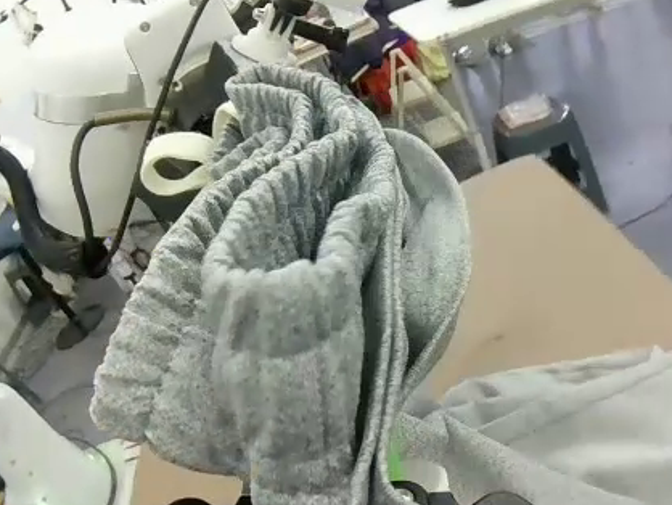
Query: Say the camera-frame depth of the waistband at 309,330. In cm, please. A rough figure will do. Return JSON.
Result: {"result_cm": 10}
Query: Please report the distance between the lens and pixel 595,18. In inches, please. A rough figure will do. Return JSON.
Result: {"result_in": 148}
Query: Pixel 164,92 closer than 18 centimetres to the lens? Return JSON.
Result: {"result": false}
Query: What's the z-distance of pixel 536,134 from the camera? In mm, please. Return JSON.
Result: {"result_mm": 1863}
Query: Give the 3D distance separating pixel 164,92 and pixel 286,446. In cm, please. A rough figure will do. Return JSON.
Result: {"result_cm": 27}
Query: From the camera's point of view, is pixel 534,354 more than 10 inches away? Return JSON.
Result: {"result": true}
